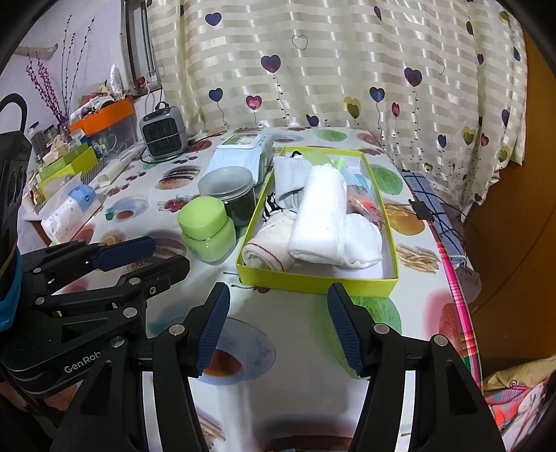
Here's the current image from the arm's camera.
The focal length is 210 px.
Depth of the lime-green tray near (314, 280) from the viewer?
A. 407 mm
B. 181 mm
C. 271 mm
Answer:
B
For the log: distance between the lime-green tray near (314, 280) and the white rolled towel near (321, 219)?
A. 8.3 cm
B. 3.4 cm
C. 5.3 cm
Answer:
C
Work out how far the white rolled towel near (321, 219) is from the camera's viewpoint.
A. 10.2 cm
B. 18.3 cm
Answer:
B
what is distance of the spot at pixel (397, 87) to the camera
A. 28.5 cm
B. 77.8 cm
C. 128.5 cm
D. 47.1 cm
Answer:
D
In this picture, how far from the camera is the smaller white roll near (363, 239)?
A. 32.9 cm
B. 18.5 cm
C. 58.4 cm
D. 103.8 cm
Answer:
B
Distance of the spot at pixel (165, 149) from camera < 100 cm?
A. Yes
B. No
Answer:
A
